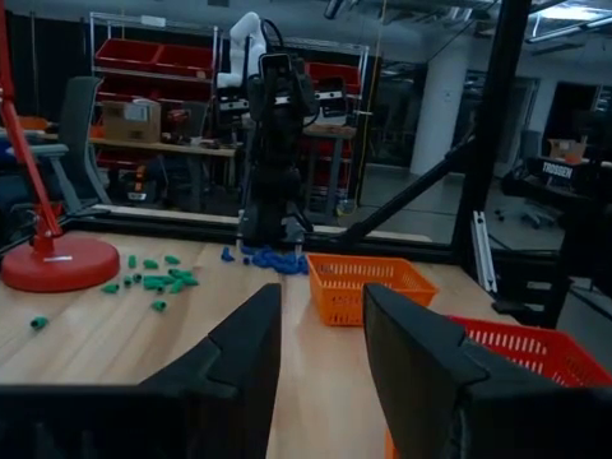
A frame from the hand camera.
depth check: point (531, 100) beyond point (46, 35)?

Yep

Tell me the distance from the viewpoint to point (435, 247).

Looks like 82.3 cm.

For this image, is point (82, 352) less than 70 cm away from the camera?

Yep

